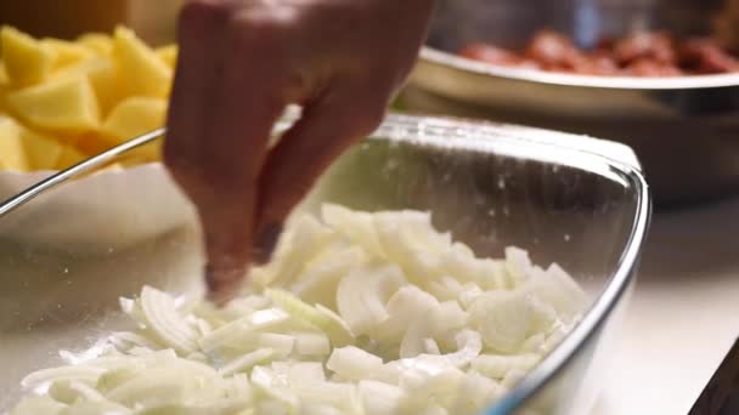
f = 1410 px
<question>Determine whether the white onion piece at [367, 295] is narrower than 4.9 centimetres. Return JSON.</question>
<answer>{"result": true}</answer>
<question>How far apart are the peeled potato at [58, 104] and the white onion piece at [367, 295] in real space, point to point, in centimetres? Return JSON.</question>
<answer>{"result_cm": 15.3}</answer>
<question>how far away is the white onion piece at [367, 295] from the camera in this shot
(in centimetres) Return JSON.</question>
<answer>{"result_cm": 49.0}</answer>
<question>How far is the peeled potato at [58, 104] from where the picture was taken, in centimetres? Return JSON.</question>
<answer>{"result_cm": 55.2}</answer>
